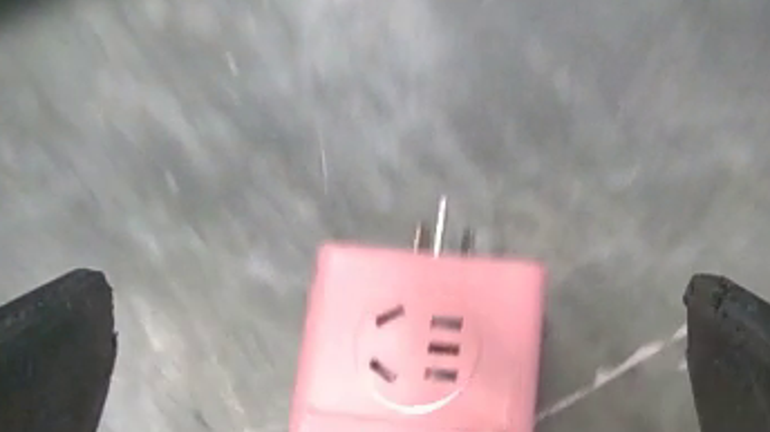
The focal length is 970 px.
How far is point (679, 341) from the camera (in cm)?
29.3
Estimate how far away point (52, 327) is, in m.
0.124
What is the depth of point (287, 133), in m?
0.321
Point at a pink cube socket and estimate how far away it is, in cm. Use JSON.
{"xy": [424, 332], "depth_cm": 24.1}
